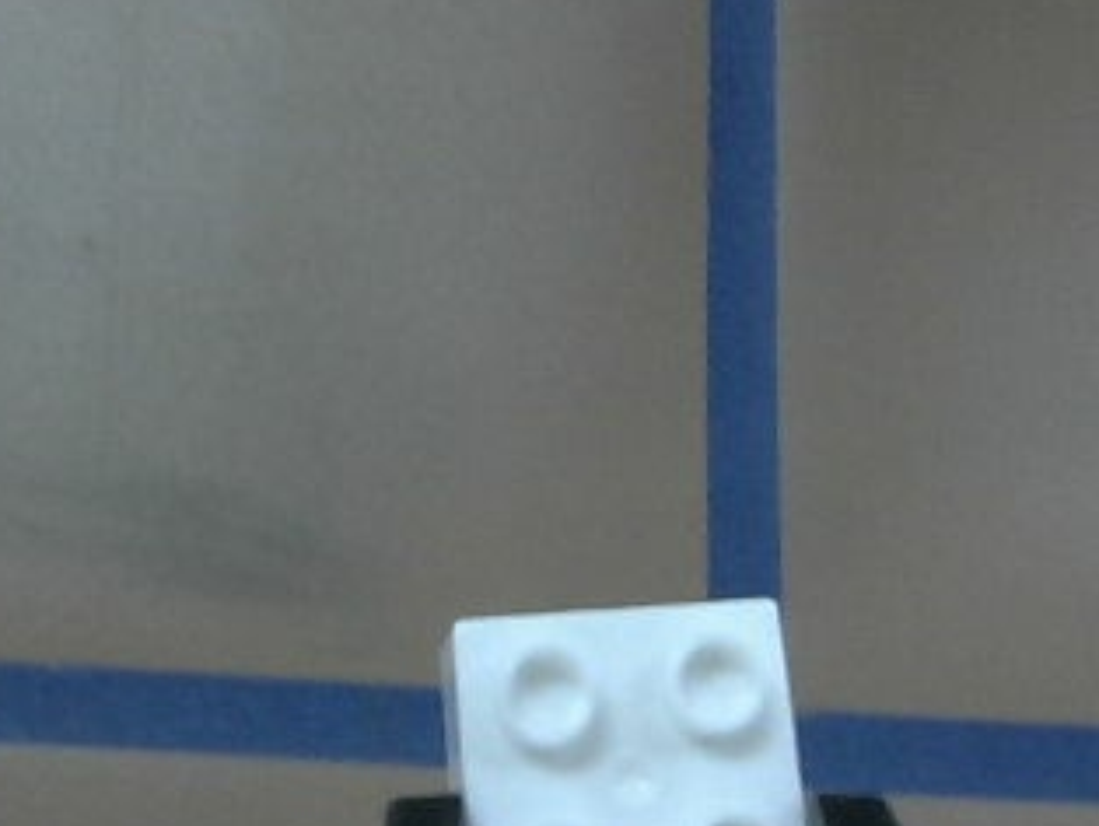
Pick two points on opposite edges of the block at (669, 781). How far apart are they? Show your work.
Real size ≈ 3.1 cm
Edge pixels: (462, 801), (796, 769)
Size in pixels = √((796 − 462)² + (801 − 769)²) = 336 px
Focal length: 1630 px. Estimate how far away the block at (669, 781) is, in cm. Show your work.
Depth = focal length × real size / size in pixels = 1630 × 3.1 / 336 = 15.0 cm
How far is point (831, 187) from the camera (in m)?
0.24
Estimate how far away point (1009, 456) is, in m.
0.23
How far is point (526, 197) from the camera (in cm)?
23.3
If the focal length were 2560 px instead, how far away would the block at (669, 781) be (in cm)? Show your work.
Depth = focal length × real size / size in pixels = 2560 × 3.1 / 336 = 23.6 cm
